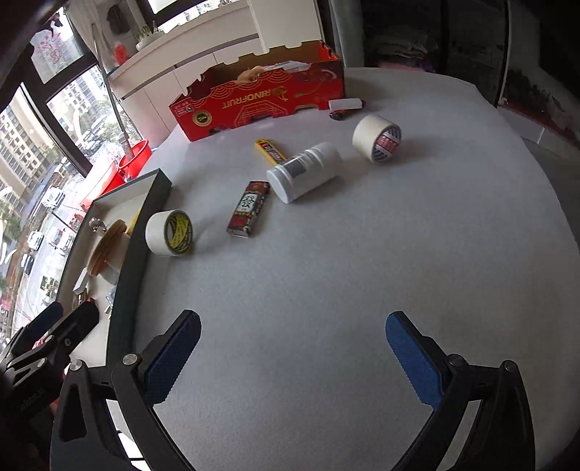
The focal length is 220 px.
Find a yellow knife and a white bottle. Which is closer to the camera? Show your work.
Yellow knife: at (270, 150), depth ≈ 26.8 cm
White bottle: at (305, 171), depth ≈ 19.9 cm
Compare the depths: 19.9 < 26.8
Closer to the camera: white bottle
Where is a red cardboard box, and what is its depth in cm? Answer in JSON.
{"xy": [261, 101], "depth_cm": 30.1}
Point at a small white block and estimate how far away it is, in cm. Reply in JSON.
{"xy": [344, 104], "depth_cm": 28.3}
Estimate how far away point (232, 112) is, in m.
0.314
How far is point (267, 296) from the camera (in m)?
0.185
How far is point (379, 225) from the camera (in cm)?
19.5
